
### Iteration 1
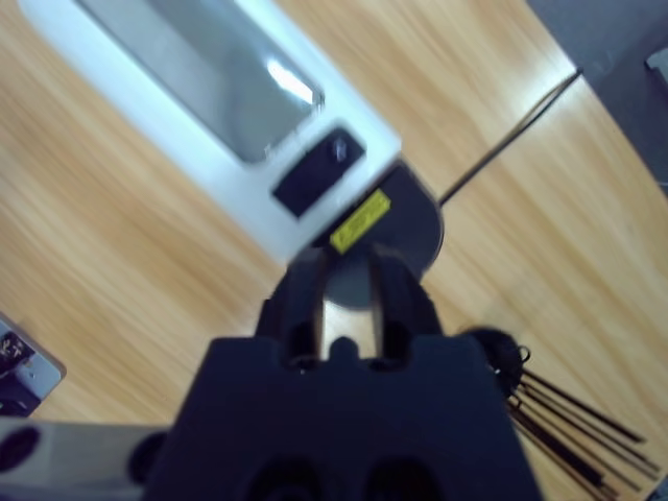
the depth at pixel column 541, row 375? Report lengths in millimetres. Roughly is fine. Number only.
425

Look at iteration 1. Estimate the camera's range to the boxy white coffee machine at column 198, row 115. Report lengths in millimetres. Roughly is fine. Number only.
141


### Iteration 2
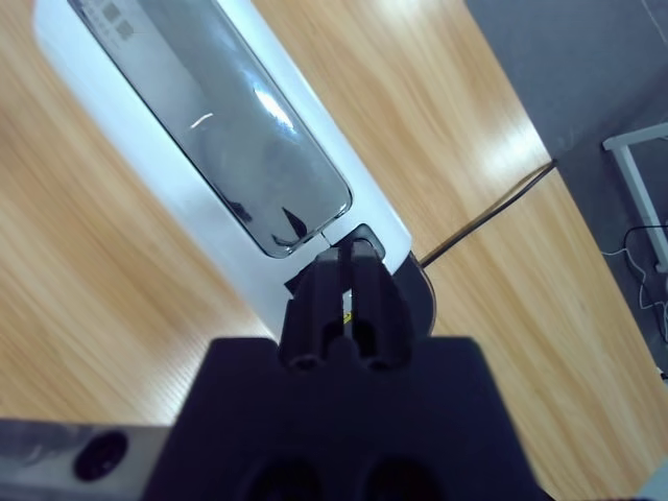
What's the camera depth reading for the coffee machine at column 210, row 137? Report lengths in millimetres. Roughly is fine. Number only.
134

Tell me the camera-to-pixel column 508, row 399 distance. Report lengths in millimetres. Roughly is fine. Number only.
444

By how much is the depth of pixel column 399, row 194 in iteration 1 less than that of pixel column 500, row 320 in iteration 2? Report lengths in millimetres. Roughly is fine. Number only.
230

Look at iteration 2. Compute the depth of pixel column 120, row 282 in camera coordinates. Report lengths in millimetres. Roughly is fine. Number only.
316

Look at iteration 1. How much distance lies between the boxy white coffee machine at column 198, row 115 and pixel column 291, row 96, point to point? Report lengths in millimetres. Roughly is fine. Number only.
43

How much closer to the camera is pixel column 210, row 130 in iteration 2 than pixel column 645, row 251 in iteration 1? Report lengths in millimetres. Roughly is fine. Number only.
291

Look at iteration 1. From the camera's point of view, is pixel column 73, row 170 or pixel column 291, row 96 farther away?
pixel column 73, row 170

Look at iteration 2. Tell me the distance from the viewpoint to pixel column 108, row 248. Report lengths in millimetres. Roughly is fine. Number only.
311

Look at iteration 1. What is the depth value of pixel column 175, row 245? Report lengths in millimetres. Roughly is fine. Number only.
345

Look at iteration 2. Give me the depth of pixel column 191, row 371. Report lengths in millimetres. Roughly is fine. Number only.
338

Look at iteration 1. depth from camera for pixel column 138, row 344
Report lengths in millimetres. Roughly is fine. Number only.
350

